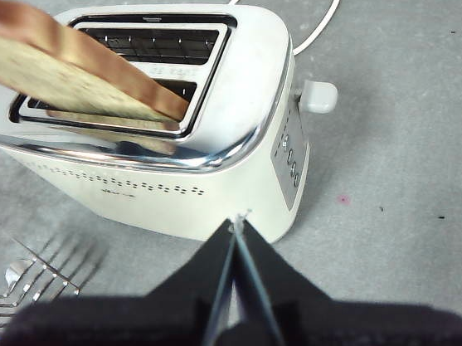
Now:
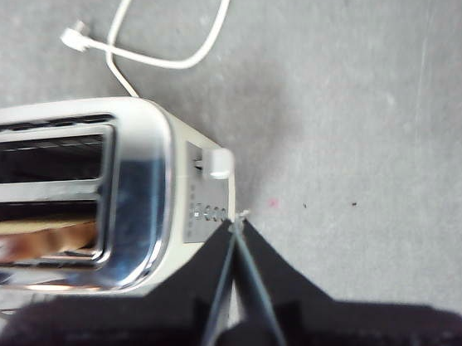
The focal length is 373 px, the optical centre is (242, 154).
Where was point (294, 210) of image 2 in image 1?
[368, 211]
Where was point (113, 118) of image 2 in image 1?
[232, 20]
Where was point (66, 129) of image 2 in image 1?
[179, 24]
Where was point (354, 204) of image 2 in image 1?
[441, 217]
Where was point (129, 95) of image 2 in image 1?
hidden
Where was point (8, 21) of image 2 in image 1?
[117, 2]
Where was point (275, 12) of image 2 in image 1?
[378, 30]
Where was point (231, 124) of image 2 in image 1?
[311, 116]
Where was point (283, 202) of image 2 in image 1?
[355, 200]
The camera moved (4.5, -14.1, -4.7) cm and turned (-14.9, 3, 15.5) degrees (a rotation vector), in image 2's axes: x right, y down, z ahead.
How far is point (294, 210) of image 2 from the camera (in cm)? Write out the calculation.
In image 1: (368, 211)
Lens distortion: small
Corrected for the turn = (368, 211) rotated by (14.9, -3, -15.5) degrees = (345, 82)
Parallax in y = 82 - 210 = -128 px
Pixels from centre = 82 - 154 = -72 px
Depth = (focal length * move down - pixels from centre * move ahead) / parallax = (373 * (-14.1) - (-72) * (-4.7)) / (-128) = (-5259.3 - 338.4) / (-128) = -5597.7 / (-128) = 43.7 cm
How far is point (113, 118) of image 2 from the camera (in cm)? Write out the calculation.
In image 1: (232, 20)
Lens distortion: small
Corrected for the turn = (232, 20) rotated by (14.9, -3, -15.5) degrees = (155, -92)
Parallax in y = -92 - 118 = -210 px
Pixels from centre = -92 - 154 = -246 px
Depth = (focal length * move down - pixels from centre * move ahead) / parallax = (373 * (-14.1) - (-246) * (-4.7)) / (-210) = (-5259.3 - 1156.2) / (-210) = -6415.5 / (-210) = 30.6 cm
